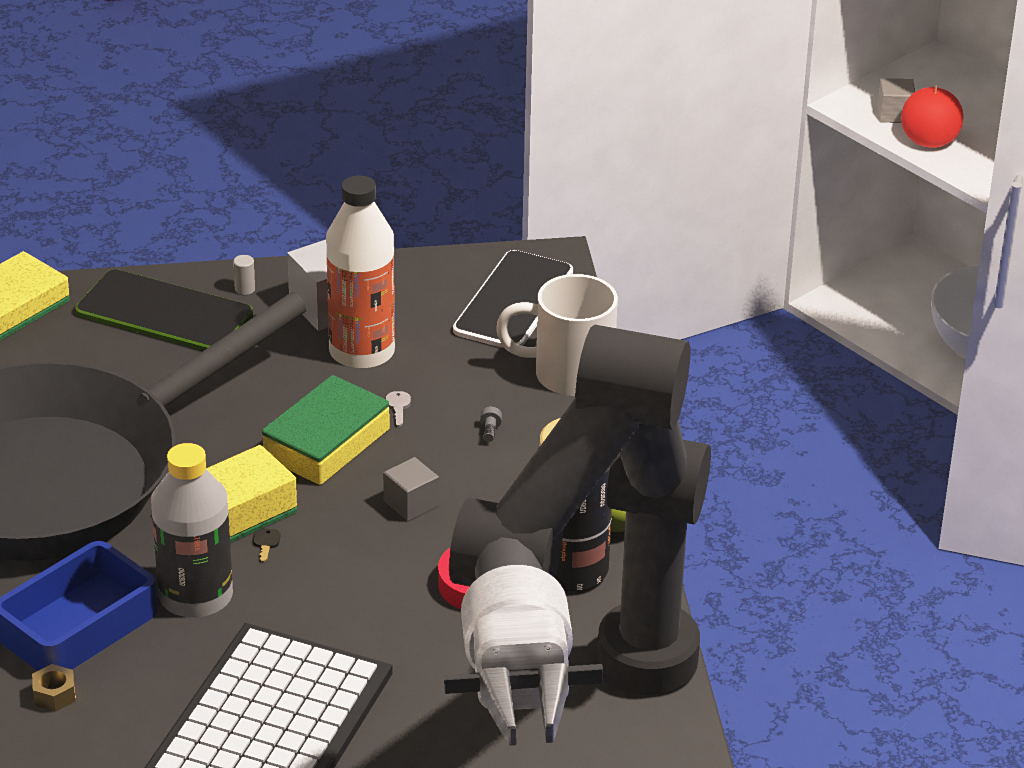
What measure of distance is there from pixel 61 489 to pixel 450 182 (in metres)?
1.627

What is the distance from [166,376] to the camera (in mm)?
2501

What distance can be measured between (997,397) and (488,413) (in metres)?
0.920

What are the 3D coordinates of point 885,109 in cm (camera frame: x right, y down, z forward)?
(46.4, -34.1, 353.0)

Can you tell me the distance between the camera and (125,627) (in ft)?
7.548

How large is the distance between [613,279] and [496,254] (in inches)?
33.99

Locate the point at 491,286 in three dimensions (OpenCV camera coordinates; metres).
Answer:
(-0.019, -0.092, 2.683)

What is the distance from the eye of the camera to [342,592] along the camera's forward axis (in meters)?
2.351

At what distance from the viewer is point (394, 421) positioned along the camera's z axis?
99.69 inches

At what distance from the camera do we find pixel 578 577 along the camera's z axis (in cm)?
234.1

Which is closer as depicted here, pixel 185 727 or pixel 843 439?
pixel 185 727

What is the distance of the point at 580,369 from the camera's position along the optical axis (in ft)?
6.388

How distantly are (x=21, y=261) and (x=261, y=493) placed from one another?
1.402ft

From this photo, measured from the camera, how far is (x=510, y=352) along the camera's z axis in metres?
2.580

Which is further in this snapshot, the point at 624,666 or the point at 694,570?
the point at 694,570

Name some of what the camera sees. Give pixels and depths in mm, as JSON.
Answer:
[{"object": "key", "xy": [266, 541], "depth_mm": 2396}, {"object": "phone", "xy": [506, 291], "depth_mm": 2678}]

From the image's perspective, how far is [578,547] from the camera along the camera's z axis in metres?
2.321

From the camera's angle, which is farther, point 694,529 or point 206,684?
point 694,529
